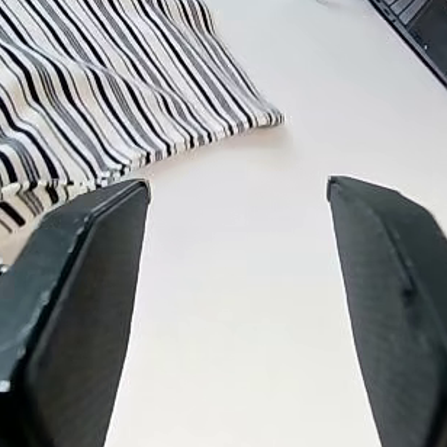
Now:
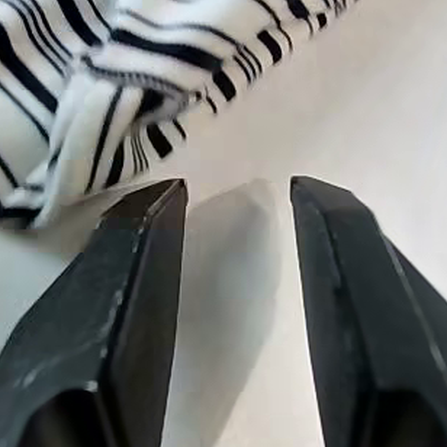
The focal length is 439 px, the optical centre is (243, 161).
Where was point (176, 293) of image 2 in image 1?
on the gripper
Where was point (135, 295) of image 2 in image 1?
on the gripper
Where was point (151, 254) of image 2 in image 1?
on the gripper
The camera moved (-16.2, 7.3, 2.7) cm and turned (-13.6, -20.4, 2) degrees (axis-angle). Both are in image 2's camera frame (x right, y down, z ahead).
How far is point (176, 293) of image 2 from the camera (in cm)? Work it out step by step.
Match in image 1: it moves with the camera, so can't triangulate
Estimated depth ≈ 8.8 cm
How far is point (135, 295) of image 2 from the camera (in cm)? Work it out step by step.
Match in image 1: it moves with the camera, so can't triangulate
Estimated depth ≈ 6.2 cm
